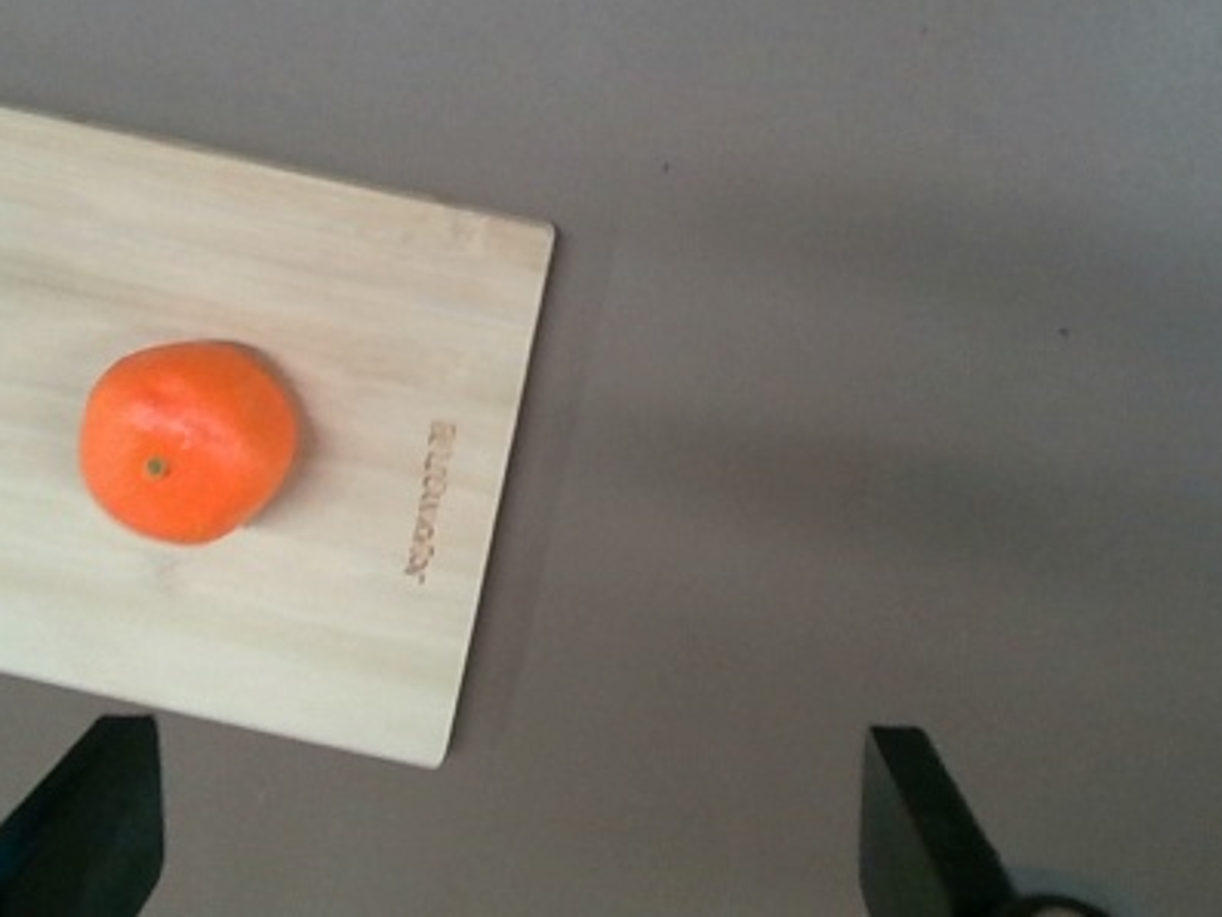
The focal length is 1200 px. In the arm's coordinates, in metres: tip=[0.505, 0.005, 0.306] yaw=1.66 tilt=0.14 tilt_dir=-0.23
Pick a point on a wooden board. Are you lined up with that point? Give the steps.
Wooden board: at (47, 247)
Going straight down, the gripper lands at: (596, 320)
Error right in the image: about -0.211 m
Error up in the image: about 0.034 m
Image right, in the arm's axes = (cos(yaw), sin(yaw)) = (cos(1.66), sin(1.66)) = (-0.089, 0.996)
Image up, in the arm's axes = (-sin(yaw), cos(yaw)) = (-0.996, -0.089)
Move = error right * image right + error up * image up = -0.211 * (-0.089, 0.996) + 0.034 * (-0.996, -0.089) = (-0.015, -0.213) m
New position = tip + move = (0.505, 0.005) + (-0.015, -0.213) = (0.490, -0.208) m
Distance to move = sqrt((-0.015)^2 + (-0.213)^2) = 0.214 m
Lined up (within 0.02 m)? 0.214 >= 0.02, so no
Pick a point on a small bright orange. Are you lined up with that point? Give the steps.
Small bright orange: at (186, 426)
Going straight down, the gripper lands at: (596, 320)
Error right in the image: about -0.143 m
Error up in the image: about -0.023 m
Image right, in the arm's axes = (cos(yaw), sin(yaw)) = (cos(1.66), sin(1.66)) = (-0.089, 0.996)
Image up, in the arm's axes = (-sin(yaw), cos(yaw)) = (-0.996, -0.089)
Move = error right * image right + error up * image up = -0.143 * (-0.089, 0.996) + (-0.023) * (-0.996, -0.089) = (0.036, -0.140) m
New position = tip + move = (0.505, 0.005) + (0.036, -0.140) = (0.541, -0.135) m
Distance to move = sqrt(0.036^2 + (-0.140)^2) = 0.145 m
Lined up (within 0.02 m)? 0.145 >= 0.02, so no
